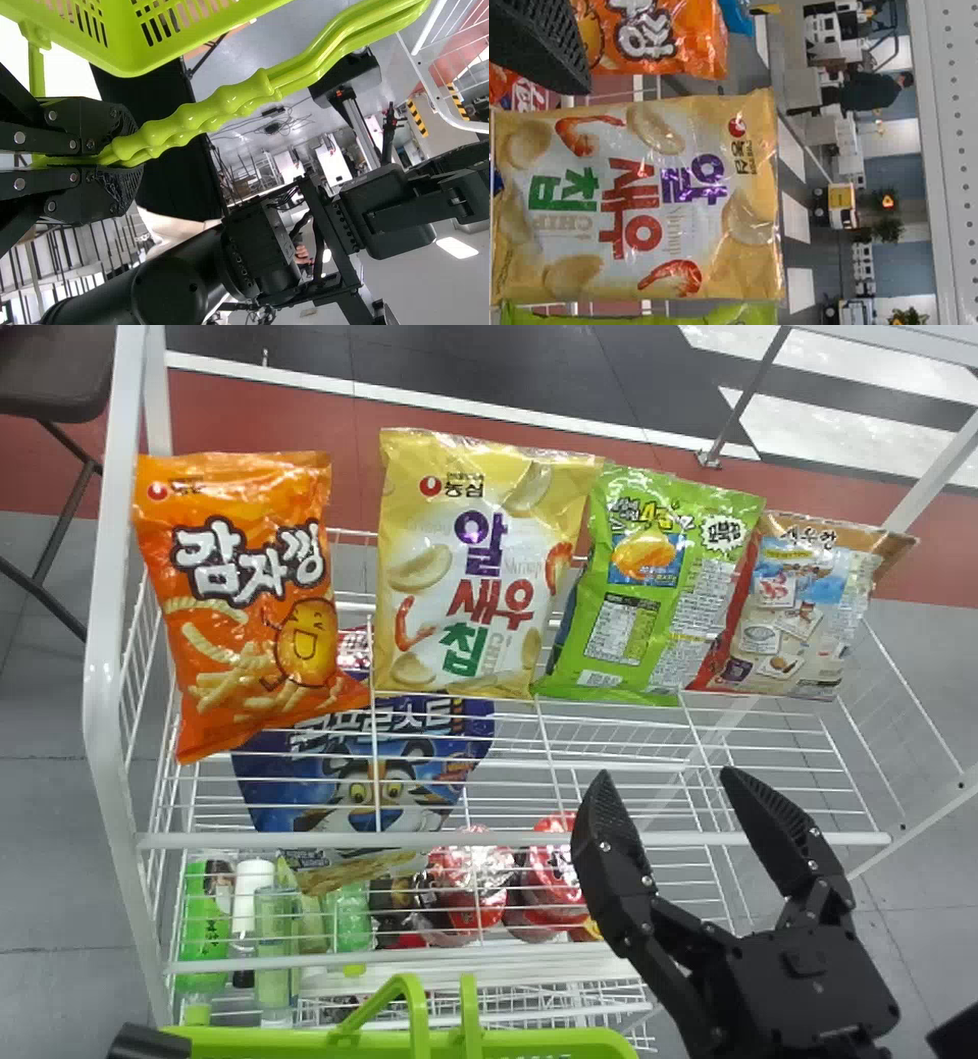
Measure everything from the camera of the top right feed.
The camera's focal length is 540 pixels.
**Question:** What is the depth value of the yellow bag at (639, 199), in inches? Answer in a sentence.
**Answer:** The depth of the yellow bag at (639, 199) is 16.5 in.

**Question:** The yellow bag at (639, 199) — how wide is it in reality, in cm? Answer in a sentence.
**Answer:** The physical width of the yellow bag at (639, 199) comes out to 22.1 cm.

